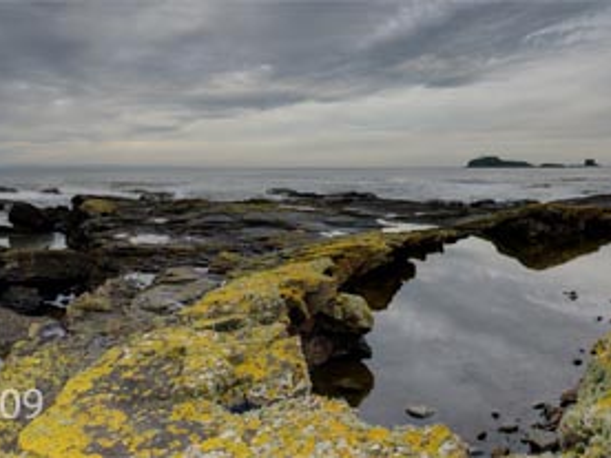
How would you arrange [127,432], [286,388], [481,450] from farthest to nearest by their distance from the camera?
[481,450] → [286,388] → [127,432]

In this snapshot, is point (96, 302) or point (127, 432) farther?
point (96, 302)

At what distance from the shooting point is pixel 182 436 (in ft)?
19.2

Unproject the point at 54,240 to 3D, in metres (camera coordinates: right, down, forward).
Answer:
(-11.03, 0.49, 37.67)

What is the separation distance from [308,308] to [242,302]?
10.2 ft

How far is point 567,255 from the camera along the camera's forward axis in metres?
30.6

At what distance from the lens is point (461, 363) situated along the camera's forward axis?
13.9 metres

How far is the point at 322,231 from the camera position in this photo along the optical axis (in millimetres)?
35973

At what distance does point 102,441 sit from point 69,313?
593 centimetres

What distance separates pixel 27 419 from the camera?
6.60m

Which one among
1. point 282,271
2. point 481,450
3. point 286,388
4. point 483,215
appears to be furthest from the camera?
point 483,215

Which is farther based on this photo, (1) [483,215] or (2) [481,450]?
(1) [483,215]

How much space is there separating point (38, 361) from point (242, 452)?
3.30m

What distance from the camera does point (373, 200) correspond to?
207 ft

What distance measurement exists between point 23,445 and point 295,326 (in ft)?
23.6

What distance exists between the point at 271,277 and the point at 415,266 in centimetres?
1205

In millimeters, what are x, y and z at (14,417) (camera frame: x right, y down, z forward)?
(-2278, 1493, 6657)

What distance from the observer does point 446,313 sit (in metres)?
18.1

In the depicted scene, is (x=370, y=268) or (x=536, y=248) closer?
(x=370, y=268)

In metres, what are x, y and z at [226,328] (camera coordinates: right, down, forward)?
(-0.92, 1.11, 9.99)

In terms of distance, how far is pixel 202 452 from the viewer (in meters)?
5.65

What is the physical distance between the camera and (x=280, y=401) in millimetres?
6851

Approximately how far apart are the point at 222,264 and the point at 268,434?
12.6 metres
